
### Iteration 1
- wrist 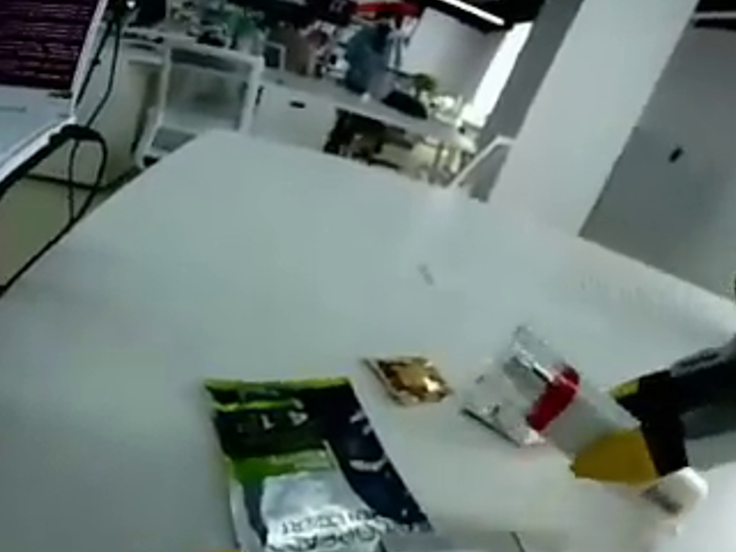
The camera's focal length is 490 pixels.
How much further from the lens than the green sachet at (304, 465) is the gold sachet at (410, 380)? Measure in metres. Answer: 0.12 meters
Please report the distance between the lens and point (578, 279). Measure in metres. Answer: 0.90 meters
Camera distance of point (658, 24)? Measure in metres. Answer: 2.44 meters

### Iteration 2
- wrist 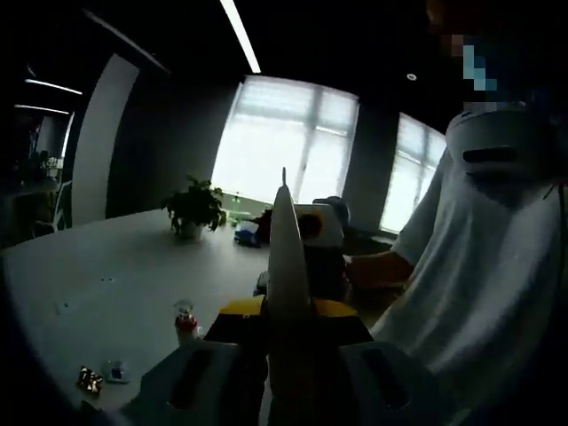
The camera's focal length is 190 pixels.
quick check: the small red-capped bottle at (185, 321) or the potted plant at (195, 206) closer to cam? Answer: the small red-capped bottle

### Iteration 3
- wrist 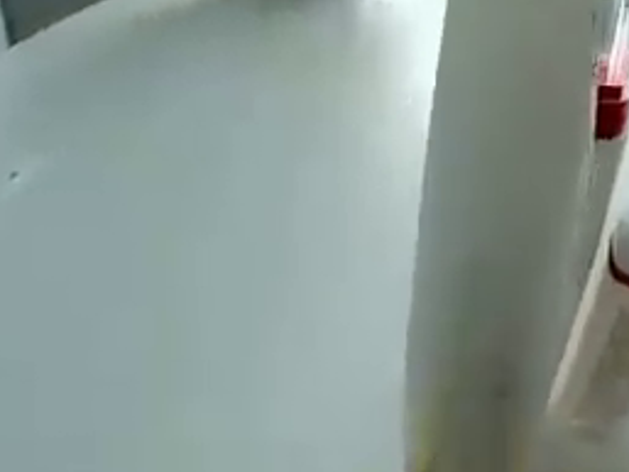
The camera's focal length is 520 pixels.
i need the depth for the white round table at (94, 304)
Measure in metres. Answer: 0.25 meters

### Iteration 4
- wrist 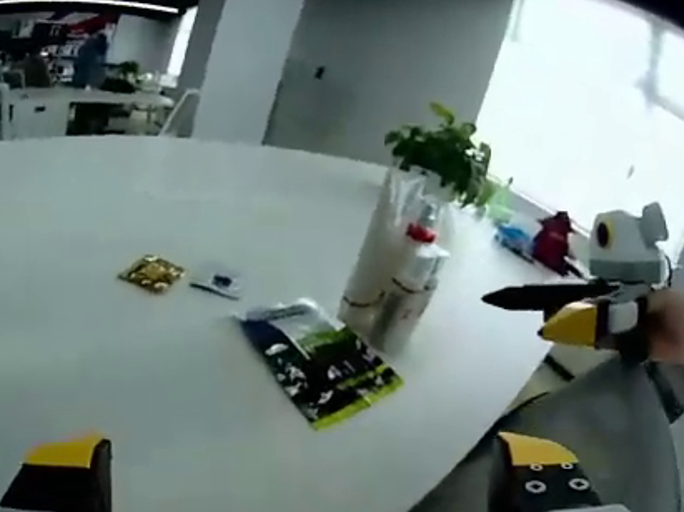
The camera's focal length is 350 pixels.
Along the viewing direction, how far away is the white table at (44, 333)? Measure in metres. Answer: 0.23 meters
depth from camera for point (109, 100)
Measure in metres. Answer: 1.95 meters
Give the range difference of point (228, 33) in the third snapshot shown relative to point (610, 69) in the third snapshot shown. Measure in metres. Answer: 0.52 meters
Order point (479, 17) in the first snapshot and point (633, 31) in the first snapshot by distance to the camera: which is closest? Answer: point (633, 31) in the first snapshot
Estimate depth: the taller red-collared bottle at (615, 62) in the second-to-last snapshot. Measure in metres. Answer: 0.09 meters
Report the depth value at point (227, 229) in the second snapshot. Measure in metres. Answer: 1.38 meters
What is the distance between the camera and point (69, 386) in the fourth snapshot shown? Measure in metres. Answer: 0.20 meters
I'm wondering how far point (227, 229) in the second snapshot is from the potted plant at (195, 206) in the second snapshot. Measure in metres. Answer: 0.46 meters
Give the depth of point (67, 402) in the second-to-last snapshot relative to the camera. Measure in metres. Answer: 0.21 meters
